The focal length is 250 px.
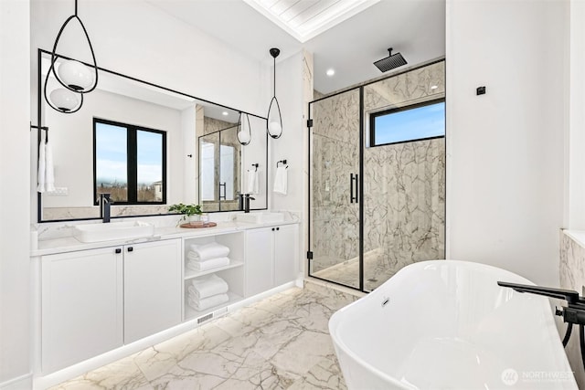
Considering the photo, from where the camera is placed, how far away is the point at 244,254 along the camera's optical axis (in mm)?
2514

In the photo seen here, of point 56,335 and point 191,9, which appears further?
point 191,9

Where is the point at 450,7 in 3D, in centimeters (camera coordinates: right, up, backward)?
(130, 155, -208)

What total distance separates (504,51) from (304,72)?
190 cm

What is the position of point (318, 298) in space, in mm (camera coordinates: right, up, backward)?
(288, -1140, -2783)

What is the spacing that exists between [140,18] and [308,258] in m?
2.96

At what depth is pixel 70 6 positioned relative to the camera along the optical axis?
187 cm

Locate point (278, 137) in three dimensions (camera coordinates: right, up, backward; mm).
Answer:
(-183, 743, -3252)

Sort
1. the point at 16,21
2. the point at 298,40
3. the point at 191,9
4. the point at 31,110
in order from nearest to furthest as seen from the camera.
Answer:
1. the point at 16,21
2. the point at 31,110
3. the point at 191,9
4. the point at 298,40

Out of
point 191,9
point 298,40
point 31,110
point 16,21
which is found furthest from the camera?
point 298,40

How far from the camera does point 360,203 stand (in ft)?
9.55

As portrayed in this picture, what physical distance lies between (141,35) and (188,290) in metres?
2.35

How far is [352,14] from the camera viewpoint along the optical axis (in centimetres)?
248

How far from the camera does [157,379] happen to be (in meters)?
1.55

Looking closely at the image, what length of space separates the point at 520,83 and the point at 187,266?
9.95 ft

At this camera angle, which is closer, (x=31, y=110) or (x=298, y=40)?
(x=31, y=110)

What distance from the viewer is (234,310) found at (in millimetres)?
2434

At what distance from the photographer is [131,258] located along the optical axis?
173cm

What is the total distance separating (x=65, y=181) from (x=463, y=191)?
9.95 feet

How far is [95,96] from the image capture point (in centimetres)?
196

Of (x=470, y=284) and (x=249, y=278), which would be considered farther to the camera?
(x=249, y=278)

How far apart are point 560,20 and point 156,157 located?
127 inches

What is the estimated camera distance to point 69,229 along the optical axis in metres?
1.82
